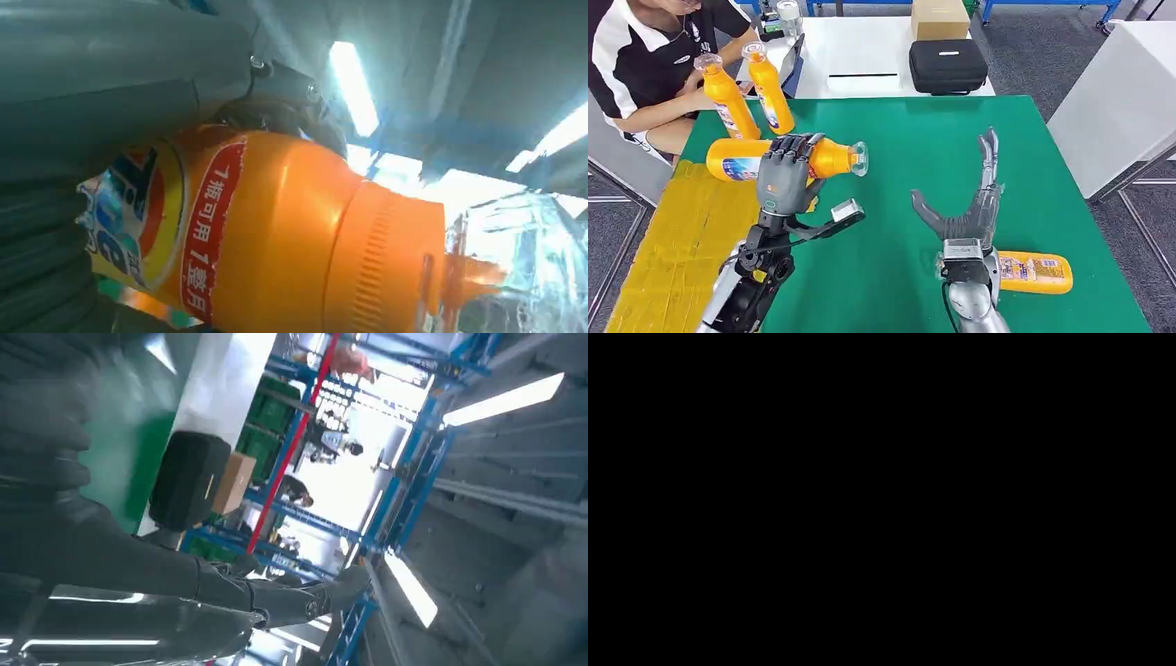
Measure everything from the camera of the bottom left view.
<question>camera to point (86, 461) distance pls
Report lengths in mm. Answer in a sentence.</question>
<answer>Point (86, 461) appears at a camera distance of 475 mm.</answer>
